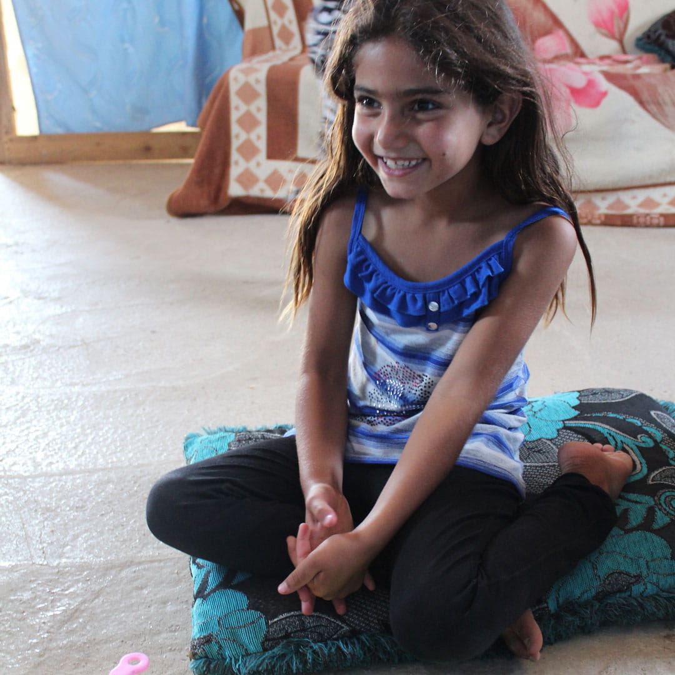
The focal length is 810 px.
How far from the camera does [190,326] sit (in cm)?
168

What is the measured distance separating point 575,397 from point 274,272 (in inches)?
37.2

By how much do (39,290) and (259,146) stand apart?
3.01 ft

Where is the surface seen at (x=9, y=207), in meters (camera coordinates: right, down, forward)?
(-1.06, -0.42, 2.60)

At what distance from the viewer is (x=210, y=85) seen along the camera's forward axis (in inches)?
123

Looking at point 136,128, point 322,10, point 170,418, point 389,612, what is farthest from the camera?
point 136,128

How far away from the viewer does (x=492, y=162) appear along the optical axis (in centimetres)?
93

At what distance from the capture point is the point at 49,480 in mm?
1143

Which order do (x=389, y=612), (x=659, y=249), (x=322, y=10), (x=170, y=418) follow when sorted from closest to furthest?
(x=389, y=612)
(x=170, y=418)
(x=659, y=249)
(x=322, y=10)

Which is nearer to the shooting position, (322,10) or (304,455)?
(304,455)

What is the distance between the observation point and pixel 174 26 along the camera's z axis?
303 centimetres

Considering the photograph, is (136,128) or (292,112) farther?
(136,128)

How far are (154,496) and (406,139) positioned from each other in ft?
1.56

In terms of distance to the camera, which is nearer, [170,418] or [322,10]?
[170,418]

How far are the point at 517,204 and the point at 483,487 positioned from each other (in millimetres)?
320

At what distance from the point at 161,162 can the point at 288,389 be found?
6.98ft

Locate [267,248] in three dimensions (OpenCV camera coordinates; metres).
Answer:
(-0.19, -0.24, 2.20)

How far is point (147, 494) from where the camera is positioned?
112 cm

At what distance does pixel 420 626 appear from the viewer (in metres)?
0.76

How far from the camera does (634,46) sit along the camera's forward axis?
2688 millimetres

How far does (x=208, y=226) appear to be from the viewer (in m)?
2.42

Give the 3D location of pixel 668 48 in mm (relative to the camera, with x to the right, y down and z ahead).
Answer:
(1043, -911, 2555)

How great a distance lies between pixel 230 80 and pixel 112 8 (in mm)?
779
